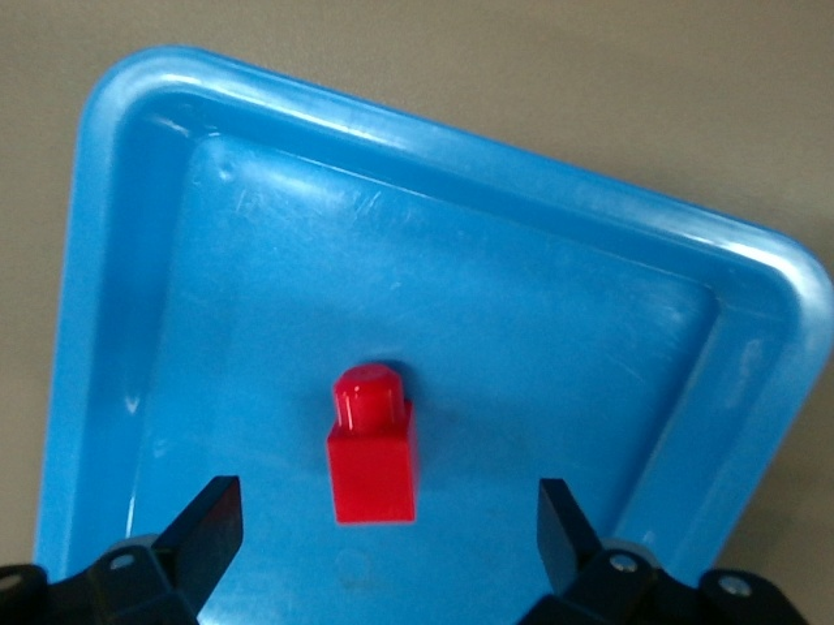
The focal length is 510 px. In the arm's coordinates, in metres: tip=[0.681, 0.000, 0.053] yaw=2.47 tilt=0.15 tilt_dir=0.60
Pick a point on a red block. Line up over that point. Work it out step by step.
Red block: at (372, 442)
Where the gripper would land: (395, 474)
Offset right in the picture ≈ -0.008 m
Offset up in the picture ≈ 0.013 m
Picture right, in the arm's axes = (cos(yaw), sin(yaw)) = (cos(2.47), sin(2.47)) = (-0.783, 0.622)
Picture up, in the arm's axes = (-sin(yaw), cos(yaw)) = (-0.622, -0.783)
Move = offset right × picture right + offset up × picture up = -0.008 × (-0.783, 0.622) + 0.013 × (-0.622, -0.783) = (-0.002, -0.015) m
Goal = tip + move = (0.681, 0.000) + (-0.002, -0.015) = (0.679, -0.015) m
Distance to move = √((-0.002)² + (-0.015)²) = 0.015 m
Lined up to begin with (within 0.02 m)? 0.015 < 0.02, so yes
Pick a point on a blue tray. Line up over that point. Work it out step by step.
Blue tray: at (613, 337)
Where the gripper would land: (395, 474)
Offset right in the picture ≈ 0.085 m
Offset up in the picture ≈ 0.043 m
Picture right, in the arm's axes = (cos(yaw), sin(yaw)) = (cos(2.47), sin(2.47)) = (-0.783, 0.622)
Picture up, in the arm's axes = (-sin(yaw), cos(yaw)) = (-0.622, -0.783)
Move = offset right × picture right + offset up × picture up = 0.085 × (-0.783, 0.622) + 0.043 × (-0.622, -0.783) = (-0.093, 0.019) m
Goal = tip + move = (0.681, 0.000) + (-0.093, 0.019) = (0.588, 0.019) m
Distance to move = √((-0.093)² + 0.019²) = 0.095 m
Lined up to begin with (within 0.02 m)? 0.095 ≥ 0.02, so no
